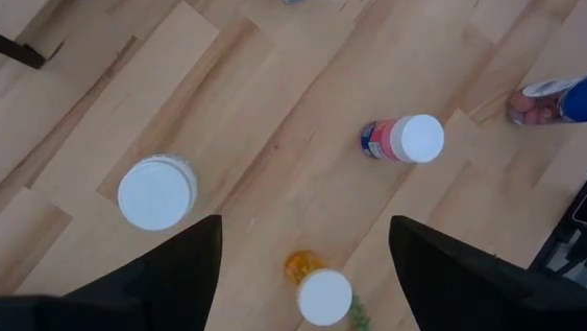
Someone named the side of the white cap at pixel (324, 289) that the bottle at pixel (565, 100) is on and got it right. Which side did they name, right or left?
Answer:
right
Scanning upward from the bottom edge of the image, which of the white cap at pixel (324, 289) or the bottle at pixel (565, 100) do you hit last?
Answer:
the bottle
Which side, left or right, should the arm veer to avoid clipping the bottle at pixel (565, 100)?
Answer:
left
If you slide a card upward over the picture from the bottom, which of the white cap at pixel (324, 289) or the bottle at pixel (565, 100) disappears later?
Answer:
the bottle
